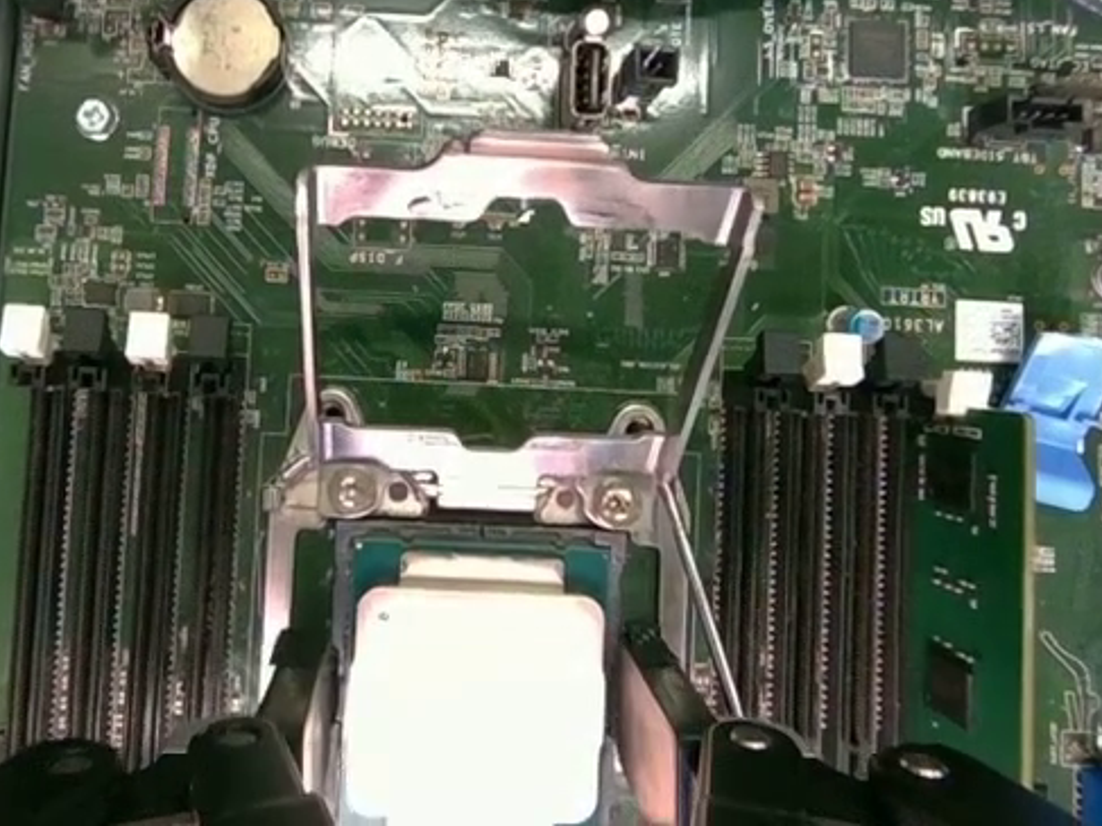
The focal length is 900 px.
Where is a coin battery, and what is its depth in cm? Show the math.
Location: (227, 46)
Edges: (188, 0), (259, 102)
Size in the image = √((259 - 188)² + (102 - 0)²) = 124 px
Actual size ≈ 2.2 cm
Depth = focal length × actual size / size in the image = 900 × 2.2 / 124 = 16.0 cm
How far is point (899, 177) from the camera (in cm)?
16.8
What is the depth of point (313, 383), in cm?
16.1
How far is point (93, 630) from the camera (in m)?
0.16
